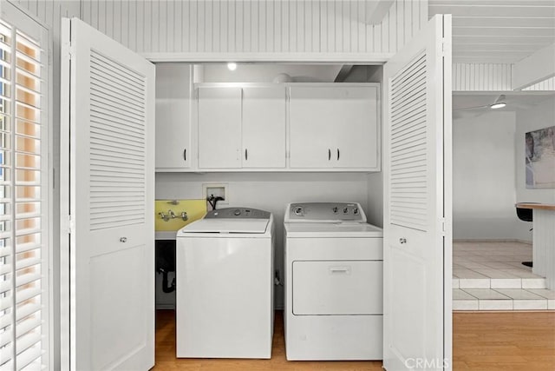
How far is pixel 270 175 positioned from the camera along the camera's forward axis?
334cm

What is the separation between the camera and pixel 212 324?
239 cm

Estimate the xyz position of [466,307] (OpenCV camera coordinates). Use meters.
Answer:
(1.73, 1.11, 3.31)

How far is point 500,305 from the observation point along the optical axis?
3318 mm

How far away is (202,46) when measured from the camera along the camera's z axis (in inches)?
90.6

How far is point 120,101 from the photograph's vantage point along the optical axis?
2006 millimetres

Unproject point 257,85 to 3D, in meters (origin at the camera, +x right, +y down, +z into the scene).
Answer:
(-0.16, -0.82, 2.97)

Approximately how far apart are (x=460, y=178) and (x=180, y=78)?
5184 millimetres

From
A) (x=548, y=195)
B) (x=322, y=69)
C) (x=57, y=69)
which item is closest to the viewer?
(x=57, y=69)

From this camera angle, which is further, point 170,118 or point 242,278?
point 170,118

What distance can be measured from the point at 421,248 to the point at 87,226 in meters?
1.64

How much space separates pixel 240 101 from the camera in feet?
9.75

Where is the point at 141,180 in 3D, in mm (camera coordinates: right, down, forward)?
(-815, -31, 2178)

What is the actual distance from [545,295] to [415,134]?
2751 mm

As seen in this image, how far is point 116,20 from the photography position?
229cm

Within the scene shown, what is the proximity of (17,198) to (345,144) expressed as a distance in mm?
2232

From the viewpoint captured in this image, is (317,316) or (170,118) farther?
(170,118)

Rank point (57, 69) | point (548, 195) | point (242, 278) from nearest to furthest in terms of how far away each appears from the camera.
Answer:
point (57, 69), point (242, 278), point (548, 195)

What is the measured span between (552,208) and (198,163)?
11.2 ft

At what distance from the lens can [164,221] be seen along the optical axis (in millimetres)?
3293

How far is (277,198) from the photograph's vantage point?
3352mm

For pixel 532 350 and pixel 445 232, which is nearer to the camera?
pixel 445 232

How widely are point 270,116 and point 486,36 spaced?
2031mm
